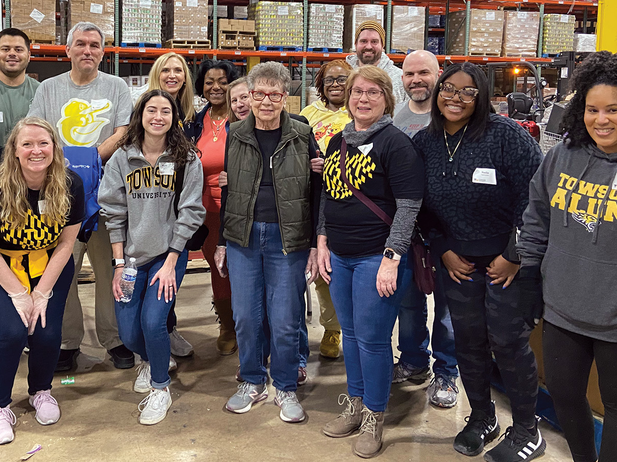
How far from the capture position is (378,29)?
386cm

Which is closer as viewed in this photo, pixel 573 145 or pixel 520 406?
pixel 573 145

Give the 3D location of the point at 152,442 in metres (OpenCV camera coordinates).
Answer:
(-0.72, 0.98, 2.78)

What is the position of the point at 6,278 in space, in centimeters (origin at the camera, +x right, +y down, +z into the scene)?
(-137, 22, 269)

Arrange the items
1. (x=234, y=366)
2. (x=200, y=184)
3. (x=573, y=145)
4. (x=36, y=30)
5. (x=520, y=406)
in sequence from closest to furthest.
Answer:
1. (x=573, y=145)
2. (x=520, y=406)
3. (x=200, y=184)
4. (x=234, y=366)
5. (x=36, y=30)

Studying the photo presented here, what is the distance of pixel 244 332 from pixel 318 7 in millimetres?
5816

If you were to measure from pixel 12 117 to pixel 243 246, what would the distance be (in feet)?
5.82

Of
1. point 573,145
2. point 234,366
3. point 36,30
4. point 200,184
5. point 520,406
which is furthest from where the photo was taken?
point 36,30

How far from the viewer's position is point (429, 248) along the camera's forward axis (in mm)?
2690

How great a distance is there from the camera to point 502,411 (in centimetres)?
315

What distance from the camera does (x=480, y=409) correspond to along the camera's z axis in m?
2.74

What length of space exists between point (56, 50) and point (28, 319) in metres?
5.11

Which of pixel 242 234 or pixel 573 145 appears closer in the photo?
pixel 573 145

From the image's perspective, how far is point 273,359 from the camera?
119 inches

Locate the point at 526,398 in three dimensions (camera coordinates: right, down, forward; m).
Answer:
(0.89, 0.69, 2.58)

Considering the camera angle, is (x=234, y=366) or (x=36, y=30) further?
(x=36, y=30)

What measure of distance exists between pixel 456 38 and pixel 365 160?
694 cm

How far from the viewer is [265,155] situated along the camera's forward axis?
2.84 meters

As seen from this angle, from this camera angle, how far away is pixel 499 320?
2450 millimetres

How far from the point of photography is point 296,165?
111 inches

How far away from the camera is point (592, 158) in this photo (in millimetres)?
2049

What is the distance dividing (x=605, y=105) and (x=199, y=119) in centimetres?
224

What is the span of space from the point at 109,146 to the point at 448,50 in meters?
6.78
